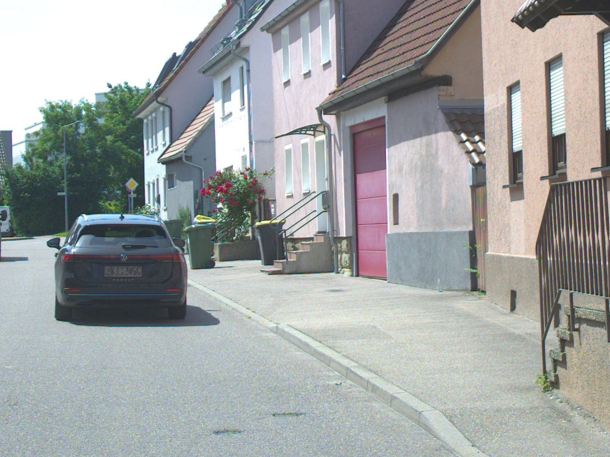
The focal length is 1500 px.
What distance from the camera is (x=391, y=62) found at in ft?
92.7

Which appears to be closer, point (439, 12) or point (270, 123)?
point (439, 12)

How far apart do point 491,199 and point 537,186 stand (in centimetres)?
466

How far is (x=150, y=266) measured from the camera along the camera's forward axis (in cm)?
1938

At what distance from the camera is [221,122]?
5263cm

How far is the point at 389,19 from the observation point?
30520mm

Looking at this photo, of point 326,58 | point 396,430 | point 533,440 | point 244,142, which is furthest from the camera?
point 244,142

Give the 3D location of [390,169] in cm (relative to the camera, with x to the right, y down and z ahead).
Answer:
(161, -111, 2847)

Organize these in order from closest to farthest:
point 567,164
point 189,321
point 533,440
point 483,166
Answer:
point 533,440
point 567,164
point 189,321
point 483,166

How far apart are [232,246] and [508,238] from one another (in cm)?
2086

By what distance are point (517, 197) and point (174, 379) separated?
278 inches

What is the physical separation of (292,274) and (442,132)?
762 centimetres

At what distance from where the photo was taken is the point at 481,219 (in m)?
22.8

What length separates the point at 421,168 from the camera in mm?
25821

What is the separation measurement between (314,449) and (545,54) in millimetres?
8797

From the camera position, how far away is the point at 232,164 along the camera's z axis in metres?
46.7

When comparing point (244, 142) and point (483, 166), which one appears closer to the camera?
point (483, 166)

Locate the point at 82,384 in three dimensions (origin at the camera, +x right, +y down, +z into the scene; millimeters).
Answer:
(-1869, 1308, 12588)

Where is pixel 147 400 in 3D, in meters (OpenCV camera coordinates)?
(-1.22, 1.32, 11.58)

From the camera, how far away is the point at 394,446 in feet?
30.6

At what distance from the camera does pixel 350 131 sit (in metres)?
30.7

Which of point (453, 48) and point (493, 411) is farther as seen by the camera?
point (453, 48)

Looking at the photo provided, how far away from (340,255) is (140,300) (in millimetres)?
12510
